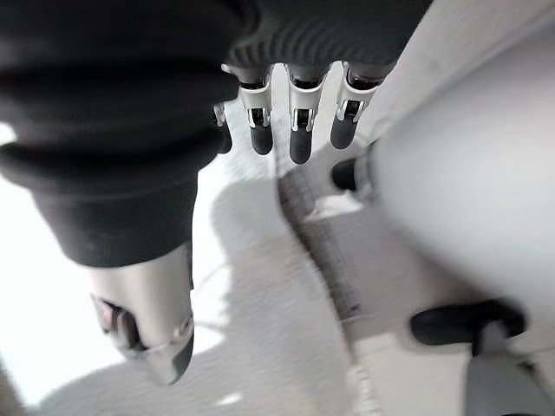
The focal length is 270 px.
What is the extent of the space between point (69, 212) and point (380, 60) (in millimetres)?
96

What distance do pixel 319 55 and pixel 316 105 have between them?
0.249 ft

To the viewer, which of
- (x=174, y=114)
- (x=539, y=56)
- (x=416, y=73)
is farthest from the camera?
(x=416, y=73)

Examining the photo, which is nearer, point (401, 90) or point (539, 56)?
point (539, 56)

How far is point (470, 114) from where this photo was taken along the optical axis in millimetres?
130

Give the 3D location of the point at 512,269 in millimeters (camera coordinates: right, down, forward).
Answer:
(120, 23, 132)

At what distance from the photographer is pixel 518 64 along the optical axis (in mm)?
117

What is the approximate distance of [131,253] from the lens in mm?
72

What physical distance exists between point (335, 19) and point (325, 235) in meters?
0.530

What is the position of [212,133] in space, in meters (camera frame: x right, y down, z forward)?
(-0.014, -0.023, 0.073)

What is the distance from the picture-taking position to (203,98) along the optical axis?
0.063 m

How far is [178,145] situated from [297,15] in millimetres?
41

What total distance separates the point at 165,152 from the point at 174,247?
0.029m

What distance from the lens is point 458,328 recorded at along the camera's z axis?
53.3 cm

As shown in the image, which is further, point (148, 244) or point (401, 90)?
point (401, 90)

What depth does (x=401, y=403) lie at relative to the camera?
620mm

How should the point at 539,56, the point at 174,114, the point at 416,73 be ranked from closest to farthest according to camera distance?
the point at 174,114 < the point at 539,56 < the point at 416,73

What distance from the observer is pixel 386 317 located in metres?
0.590

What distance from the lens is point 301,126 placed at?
16.8 cm

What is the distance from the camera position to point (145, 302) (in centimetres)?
7.9

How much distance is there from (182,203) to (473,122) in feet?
0.451

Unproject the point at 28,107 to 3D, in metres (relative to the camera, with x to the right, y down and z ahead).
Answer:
(-0.042, -0.020, 0.049)

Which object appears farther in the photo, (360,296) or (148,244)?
(360,296)
